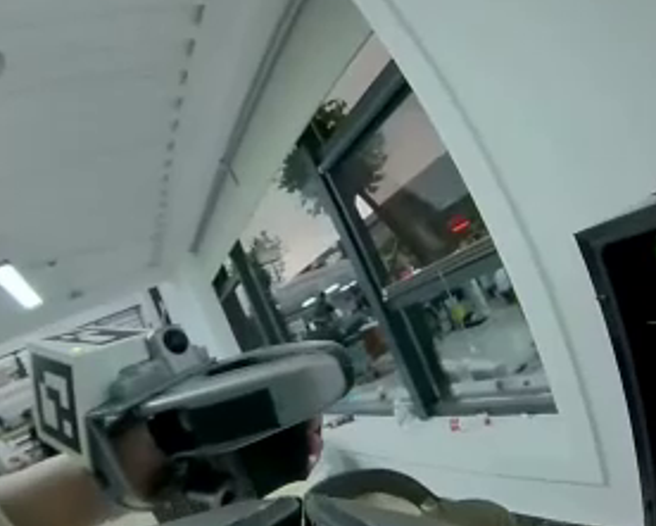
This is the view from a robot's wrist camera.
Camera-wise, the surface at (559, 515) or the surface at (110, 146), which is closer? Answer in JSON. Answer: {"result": "surface at (559, 515)"}
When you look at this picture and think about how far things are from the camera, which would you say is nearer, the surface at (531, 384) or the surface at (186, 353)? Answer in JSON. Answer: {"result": "surface at (186, 353)"}
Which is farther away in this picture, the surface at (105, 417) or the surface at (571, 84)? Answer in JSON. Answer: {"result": "surface at (571, 84)"}
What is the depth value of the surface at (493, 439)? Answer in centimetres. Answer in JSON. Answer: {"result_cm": 129}
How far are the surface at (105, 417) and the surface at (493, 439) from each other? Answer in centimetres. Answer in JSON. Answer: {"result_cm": 151}
